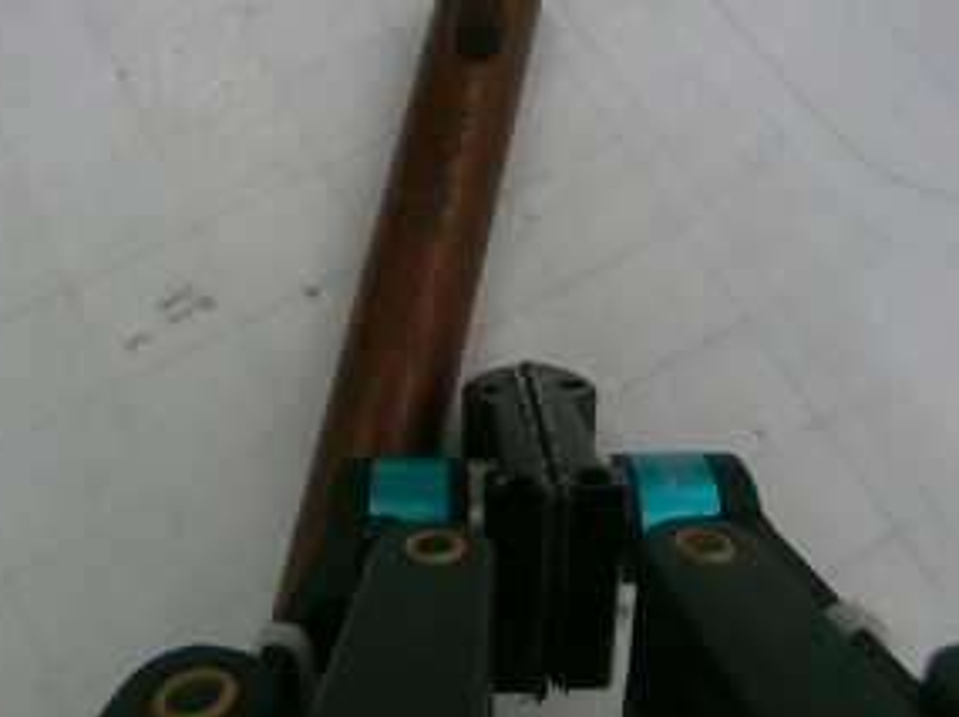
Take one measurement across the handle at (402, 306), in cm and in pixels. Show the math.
Real size ≈ 1.5 cm
Endpoints: (356, 294), (470, 324)
Size in the image = √((470 − 356)² + (324 − 294)²) = 118 px
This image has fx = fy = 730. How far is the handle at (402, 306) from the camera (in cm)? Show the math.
Distance = focal length × real size / size in the image = 730 × 1.5 / 118 = 9.3 cm
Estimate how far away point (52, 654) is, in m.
0.10
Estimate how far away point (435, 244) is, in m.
0.09
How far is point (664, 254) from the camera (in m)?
0.12
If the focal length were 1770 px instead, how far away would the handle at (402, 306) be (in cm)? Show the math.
Distance = focal length × real size / size in the image = 1770 × 1.5 / 118 = 22.5 cm
